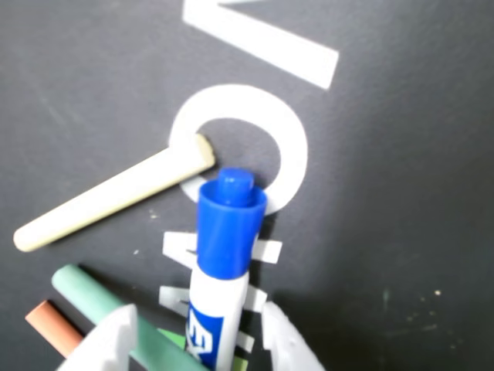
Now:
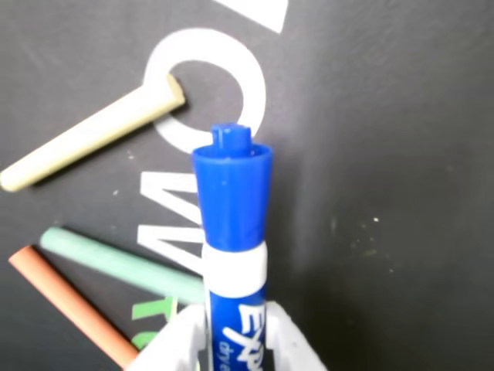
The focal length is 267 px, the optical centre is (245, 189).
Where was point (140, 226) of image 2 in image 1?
[161, 288]
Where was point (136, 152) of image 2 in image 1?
[159, 212]
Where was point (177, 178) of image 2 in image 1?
hidden
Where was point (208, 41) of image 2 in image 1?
[242, 98]
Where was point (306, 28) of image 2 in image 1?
[357, 83]
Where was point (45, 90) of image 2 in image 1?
[63, 147]
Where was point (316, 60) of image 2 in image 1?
[369, 117]
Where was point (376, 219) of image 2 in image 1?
[437, 293]
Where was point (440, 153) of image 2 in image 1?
out of view
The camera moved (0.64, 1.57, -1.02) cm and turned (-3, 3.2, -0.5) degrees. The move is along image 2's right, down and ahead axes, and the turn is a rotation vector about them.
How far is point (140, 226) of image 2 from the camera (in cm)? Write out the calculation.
In image 1: (161, 288)
Lens distortion: small
Without the rotation = (161, 288) rotated by (3, -3.2, 0.5) degrees = (145, 273)
Disparity in y = 273 - 226 = 47 px
Pixels from centre = 273 - 189 = 84 px
Depth = (focal length · move down - pixels from centre · move ahead) / disparity = (267 · 1.57 - 84 · (-1.02)) / 47 = (419.19 - (-85.68)) / 47 = 504.87 / 47 = 10.7 cm
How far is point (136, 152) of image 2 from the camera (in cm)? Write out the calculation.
In image 1: (159, 212)
Lens distortion: small
Without the rotation = (159, 212) rotated by (3, -3.2, 0.5) degrees = (142, 197)
Disparity in y = 197 - 152 = 45 px
Pixels from centre = 197 - 189 = 8 px
Depth = (focal length · move down - pixels from centre · move ahead) / disparity = (267 · 1.57 - 8 · (-1.02)) / 45 = (419.19 - (-8.16)) / 45 = 427.35 / 45 = 9.5 cm
